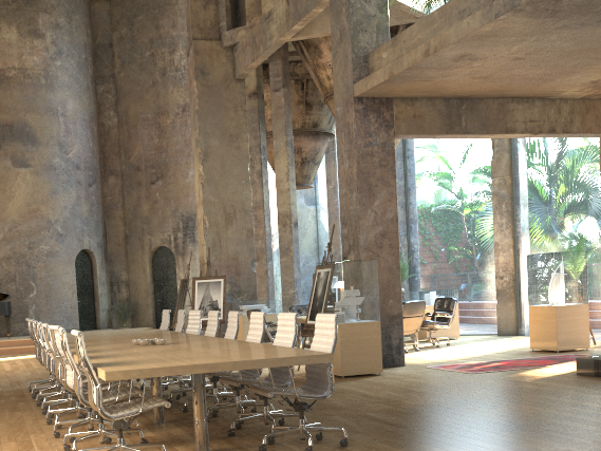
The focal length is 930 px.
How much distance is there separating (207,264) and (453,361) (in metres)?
6.25

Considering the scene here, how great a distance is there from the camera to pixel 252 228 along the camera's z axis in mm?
20083

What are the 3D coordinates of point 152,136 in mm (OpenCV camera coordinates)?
(-4201, -2484, 26793)

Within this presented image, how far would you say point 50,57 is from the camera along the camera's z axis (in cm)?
2560

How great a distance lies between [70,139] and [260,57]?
9193mm

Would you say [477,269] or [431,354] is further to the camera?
[477,269]

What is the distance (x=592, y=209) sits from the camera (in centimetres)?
3797

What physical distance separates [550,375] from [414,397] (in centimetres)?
233

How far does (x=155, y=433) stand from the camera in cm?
811

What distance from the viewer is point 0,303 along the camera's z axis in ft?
75.6

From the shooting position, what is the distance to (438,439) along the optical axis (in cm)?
706

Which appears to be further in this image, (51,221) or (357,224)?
(51,221)

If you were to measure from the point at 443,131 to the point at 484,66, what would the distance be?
6.43 feet

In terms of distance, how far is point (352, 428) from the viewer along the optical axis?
25.8 feet

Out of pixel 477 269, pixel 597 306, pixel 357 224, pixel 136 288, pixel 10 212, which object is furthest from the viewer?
pixel 477 269

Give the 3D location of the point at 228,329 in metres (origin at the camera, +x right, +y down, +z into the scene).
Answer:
(-0.77, 1.10, 9.86)

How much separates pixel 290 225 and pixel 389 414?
11.0 m

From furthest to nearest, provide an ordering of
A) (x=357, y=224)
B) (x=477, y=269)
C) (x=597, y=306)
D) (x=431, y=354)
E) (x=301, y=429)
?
1. (x=477, y=269)
2. (x=597, y=306)
3. (x=431, y=354)
4. (x=357, y=224)
5. (x=301, y=429)

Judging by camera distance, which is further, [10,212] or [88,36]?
[88,36]

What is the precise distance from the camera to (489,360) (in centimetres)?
1359

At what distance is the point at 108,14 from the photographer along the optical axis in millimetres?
27955

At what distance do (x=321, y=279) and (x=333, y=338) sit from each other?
44.6 meters

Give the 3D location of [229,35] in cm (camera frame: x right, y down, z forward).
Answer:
(-148, -390, 1994)
